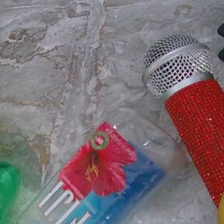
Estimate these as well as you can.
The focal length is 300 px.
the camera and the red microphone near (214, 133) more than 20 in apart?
No.
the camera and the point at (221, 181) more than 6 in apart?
Yes.
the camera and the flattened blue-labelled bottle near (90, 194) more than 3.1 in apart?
Yes.
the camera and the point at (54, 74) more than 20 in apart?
No.
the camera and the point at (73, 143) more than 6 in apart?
Yes.
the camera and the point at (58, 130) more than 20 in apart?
No.
